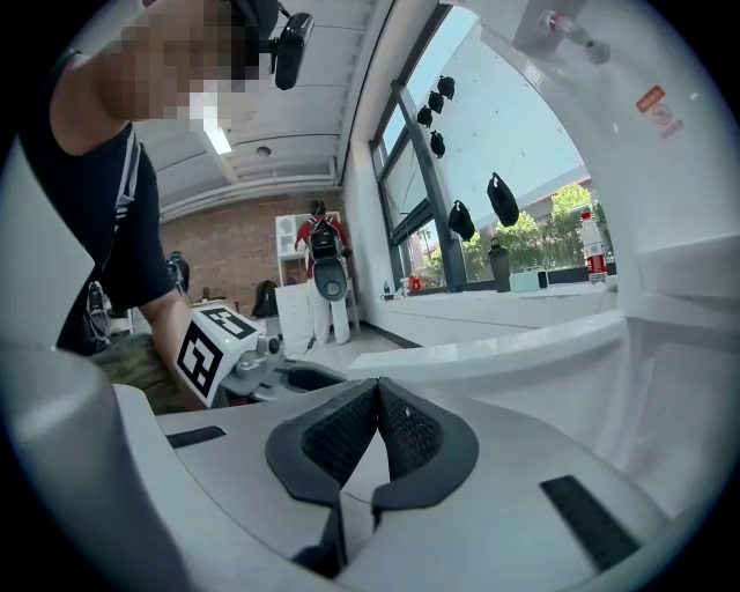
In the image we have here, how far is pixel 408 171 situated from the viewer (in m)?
1.375

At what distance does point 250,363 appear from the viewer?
13.6 centimetres

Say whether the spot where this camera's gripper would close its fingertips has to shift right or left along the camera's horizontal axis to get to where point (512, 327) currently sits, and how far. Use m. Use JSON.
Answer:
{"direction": "right", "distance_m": 0.428}

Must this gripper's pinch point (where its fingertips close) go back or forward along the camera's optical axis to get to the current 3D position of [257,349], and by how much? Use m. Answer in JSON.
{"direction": "forward", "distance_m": 0.056}

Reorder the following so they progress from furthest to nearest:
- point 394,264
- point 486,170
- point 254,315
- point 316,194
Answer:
1. point 316,194
2. point 254,315
3. point 394,264
4. point 486,170

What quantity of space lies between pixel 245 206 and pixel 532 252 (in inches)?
150.14

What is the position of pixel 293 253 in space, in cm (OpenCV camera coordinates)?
(-126.9, -61.8, 240.4)

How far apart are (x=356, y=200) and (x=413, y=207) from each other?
1006 millimetres

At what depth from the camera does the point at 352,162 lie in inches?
80.90

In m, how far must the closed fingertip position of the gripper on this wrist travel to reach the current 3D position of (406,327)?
1.173

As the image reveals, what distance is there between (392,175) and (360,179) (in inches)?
18.33

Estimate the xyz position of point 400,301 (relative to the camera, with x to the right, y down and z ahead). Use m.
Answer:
(0.160, 0.042, 1.284)

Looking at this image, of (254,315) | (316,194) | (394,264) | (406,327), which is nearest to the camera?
(406,327)

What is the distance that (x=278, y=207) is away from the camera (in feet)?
8.645

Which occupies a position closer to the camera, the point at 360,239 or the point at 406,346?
the point at 406,346

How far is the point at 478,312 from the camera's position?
0.606 m

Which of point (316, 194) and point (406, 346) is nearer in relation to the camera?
point (406, 346)

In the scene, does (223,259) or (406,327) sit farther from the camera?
(223,259)

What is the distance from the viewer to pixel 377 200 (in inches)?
77.66

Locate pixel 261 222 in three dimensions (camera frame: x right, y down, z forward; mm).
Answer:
(-2008, -1253, 2555)

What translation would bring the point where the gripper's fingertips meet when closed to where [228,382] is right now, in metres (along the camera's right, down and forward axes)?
(-0.117, 0.019, 0.003)

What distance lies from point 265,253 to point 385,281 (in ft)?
6.996

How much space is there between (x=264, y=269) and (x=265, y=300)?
571 millimetres

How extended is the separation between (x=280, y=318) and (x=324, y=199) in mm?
2219

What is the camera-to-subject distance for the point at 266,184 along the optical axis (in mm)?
2268

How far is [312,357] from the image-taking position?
56.40 inches

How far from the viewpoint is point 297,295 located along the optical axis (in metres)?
2.052
